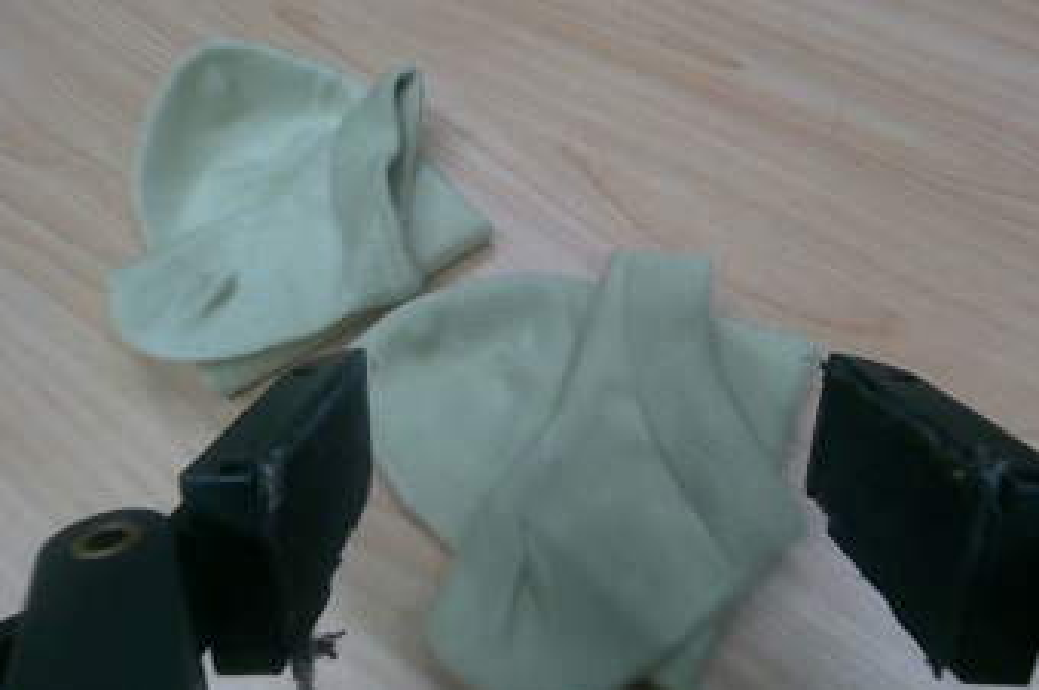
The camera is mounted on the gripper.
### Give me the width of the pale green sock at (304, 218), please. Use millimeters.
86 mm

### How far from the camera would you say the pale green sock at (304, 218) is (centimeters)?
16.5 cm

